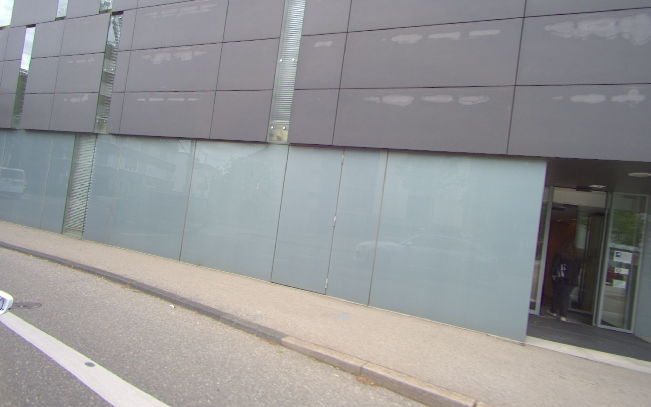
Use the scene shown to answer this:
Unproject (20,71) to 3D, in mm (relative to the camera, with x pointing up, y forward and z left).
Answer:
(4304, 10621, 9734)

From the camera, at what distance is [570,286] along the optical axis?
7.16m

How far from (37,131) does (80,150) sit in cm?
181

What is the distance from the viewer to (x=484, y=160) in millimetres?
5516

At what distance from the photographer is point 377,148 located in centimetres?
605

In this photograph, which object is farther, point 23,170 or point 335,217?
point 23,170

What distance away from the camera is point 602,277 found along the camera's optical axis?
7.02 meters

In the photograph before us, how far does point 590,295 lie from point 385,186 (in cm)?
684

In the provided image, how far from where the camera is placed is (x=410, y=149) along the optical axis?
5.82m

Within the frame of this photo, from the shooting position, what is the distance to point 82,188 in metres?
9.40

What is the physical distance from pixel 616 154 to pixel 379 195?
347 centimetres

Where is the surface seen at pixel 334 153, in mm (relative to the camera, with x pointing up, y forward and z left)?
(1105, 6500, -152)

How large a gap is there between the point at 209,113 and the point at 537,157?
6546mm

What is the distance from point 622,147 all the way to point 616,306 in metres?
4.65

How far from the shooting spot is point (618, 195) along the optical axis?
23.2 ft

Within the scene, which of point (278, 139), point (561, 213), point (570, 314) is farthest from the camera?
point (561, 213)

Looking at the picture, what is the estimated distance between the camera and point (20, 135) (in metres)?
10.6

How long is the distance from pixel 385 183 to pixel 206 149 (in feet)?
13.9

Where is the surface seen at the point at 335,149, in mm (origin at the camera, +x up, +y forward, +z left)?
(1189, 6529, -162)

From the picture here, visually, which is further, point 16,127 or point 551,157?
point 16,127

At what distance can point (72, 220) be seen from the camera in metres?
9.48

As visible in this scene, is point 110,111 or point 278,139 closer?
point 278,139

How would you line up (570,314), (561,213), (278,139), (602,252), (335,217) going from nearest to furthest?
1. (335,217)
2. (278,139)
3. (570,314)
4. (602,252)
5. (561,213)
